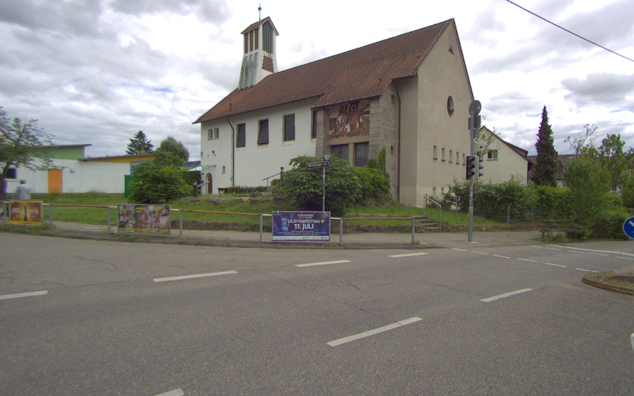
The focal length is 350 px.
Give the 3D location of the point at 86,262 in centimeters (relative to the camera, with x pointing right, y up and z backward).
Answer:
(-474, -127, -706)

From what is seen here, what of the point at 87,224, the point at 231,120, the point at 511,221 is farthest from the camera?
the point at 231,120

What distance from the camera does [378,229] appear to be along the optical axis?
14196 mm

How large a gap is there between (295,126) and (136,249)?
2146 centimetres

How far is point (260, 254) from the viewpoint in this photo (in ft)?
28.4

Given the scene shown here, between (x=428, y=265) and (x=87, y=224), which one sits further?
(x=87, y=224)

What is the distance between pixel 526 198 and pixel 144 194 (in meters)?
21.0

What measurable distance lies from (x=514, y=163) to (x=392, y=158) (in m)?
30.7

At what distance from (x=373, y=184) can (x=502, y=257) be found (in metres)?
9.80

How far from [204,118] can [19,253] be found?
3105 centimetres

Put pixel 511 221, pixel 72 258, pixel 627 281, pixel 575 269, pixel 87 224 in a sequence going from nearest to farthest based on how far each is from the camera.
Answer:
pixel 627 281 → pixel 72 258 → pixel 575 269 → pixel 87 224 → pixel 511 221

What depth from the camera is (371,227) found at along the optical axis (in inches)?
564

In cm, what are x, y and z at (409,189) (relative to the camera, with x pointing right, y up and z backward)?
(605, 52, -2259)

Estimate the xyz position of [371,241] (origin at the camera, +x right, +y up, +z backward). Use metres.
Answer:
(1.78, -1.38, -11.33)

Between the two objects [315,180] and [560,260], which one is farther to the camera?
[315,180]

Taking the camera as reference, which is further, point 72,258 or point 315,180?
point 315,180

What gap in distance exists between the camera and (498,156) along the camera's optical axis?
46.5 meters

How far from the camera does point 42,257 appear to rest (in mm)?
7506

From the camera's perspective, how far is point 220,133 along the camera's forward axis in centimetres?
3551

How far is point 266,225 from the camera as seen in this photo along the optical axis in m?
12.9

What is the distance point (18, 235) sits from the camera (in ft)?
35.0

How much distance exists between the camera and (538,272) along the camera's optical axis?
7.61 m

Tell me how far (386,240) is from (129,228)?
27.8 ft
